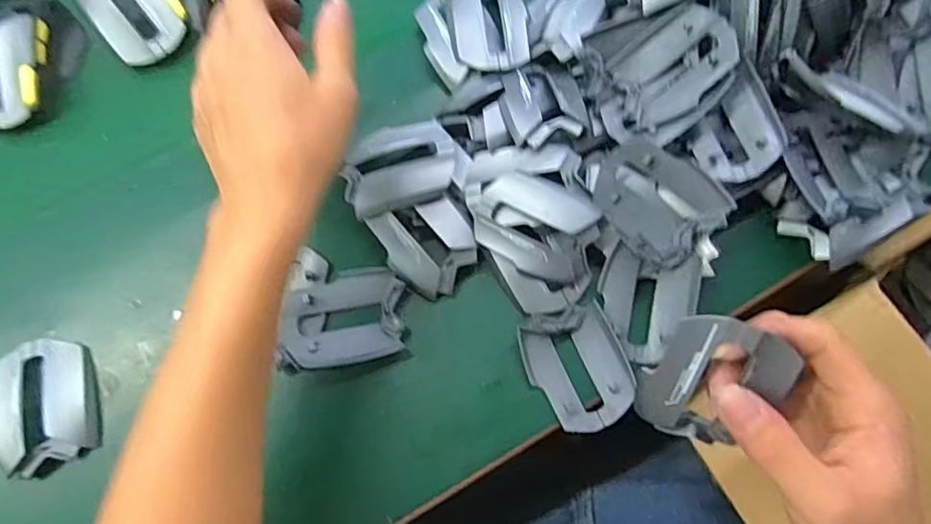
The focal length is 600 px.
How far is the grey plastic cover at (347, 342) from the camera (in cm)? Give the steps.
Endpoints: (277, 348), (405, 327)
True size ≈ 8.6 cm
Apparent size = sqrt((405 - 277)^2 + (348 - 327)^2) = 130 px
Distance = focal length * true size / apparent size = 600 * 8.6 / 130 = 39.7 cm
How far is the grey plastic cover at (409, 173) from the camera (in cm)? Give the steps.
Endpoints: (345, 194), (470, 160)
True size ≈ 8.8 cm
Apparent size = sqrt((470 - 345)^2 + (194 - 160)^2) = 130 px
Distance = focal length * true size / apparent size = 600 * 8.8 / 130 = 40.6 cm
